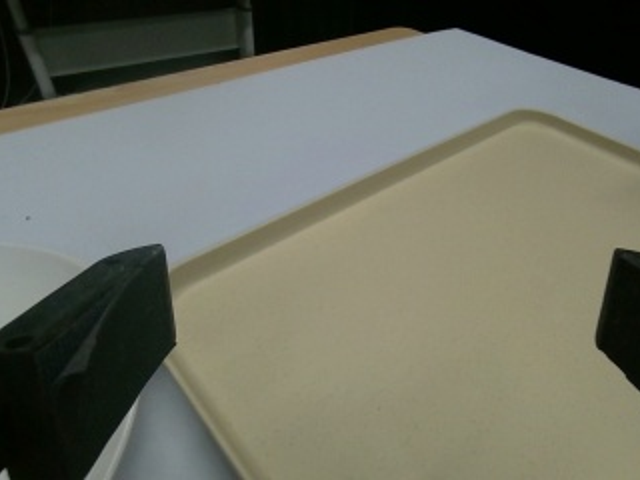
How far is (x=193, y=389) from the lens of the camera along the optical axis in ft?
0.752

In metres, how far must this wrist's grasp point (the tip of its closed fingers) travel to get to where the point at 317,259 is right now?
0.194

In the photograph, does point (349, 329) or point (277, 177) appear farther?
point (277, 177)

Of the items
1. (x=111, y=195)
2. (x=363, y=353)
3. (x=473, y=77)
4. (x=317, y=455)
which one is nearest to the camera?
(x=317, y=455)

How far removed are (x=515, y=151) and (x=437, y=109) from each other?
0.121 m

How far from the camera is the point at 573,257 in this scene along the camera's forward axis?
29.6cm

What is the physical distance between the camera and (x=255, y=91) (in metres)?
0.547

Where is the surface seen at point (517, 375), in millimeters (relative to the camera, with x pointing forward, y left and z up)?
(230, -108, -74)

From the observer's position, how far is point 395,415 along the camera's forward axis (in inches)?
8.55

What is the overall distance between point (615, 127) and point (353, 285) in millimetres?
368

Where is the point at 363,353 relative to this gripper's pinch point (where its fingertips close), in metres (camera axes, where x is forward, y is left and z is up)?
(0.134, -0.010, -0.058)

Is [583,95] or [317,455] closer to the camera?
[317,455]

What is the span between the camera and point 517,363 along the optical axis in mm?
236

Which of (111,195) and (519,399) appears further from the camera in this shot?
(111,195)

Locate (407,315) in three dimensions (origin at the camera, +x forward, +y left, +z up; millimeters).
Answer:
(264, -54, -46)

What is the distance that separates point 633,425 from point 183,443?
228 millimetres

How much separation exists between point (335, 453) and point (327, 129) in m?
0.342

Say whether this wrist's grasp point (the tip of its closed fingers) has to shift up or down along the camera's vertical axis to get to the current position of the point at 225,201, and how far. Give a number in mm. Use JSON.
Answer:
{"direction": "up", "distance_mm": 39}

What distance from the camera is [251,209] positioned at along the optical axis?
36.3 cm

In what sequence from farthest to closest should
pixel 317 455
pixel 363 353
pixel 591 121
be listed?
pixel 591 121
pixel 363 353
pixel 317 455

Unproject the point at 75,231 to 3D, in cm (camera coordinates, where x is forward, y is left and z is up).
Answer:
(34.8, 19.2, 0.7)

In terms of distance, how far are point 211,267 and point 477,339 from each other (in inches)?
6.96

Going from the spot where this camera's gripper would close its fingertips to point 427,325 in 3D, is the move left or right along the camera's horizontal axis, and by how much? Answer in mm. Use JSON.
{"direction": "right", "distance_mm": 50}

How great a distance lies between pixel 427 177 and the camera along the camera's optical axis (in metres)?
0.375

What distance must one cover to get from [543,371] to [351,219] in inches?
6.68

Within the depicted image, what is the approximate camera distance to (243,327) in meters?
0.263

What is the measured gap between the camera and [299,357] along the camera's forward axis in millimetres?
245
